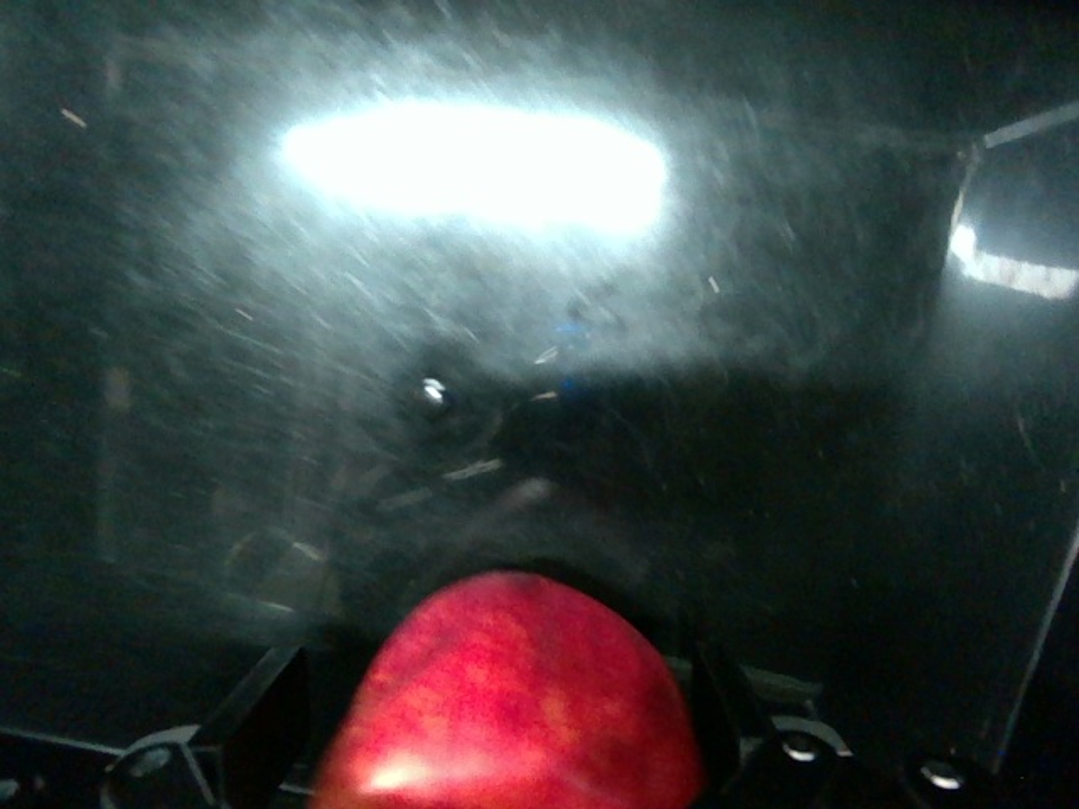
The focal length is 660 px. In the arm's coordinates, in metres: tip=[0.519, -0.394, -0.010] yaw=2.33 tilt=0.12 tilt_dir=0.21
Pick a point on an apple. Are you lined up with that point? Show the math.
Apple: pixel (515, 695)
Spot straight below the gripper: (503, 658)
Gap right in the image: about 0.009 m
Gap up in the image: about 0.026 m (as if seen from straight overhead; perspective puts the point's pixel below the landing spot)
Image right, in the arm's axes = (cos(yaw), sin(yaw)) = (cos(2.33), sin(2.33)) = (-0.688, 0.725)
Image up, in the arm's axes = (-sin(yaw), cos(yaw)) = (-0.725, -0.688)
Move = gap right * image right + gap up * image up = 0.009 * (-0.688, 0.725) + 0.026 * (-0.725, -0.688) = (-0.025, -0.011) m
Target = tip + move = (0.519, -0.394) + (-0.025, -0.011) = (0.494, -0.405) m
Length of the move = sqrt((-0.025)^2 + (-0.011)^2) = 0.027 m
Lined up (within 0.02 m)? 0.027 >= 0.02, so no
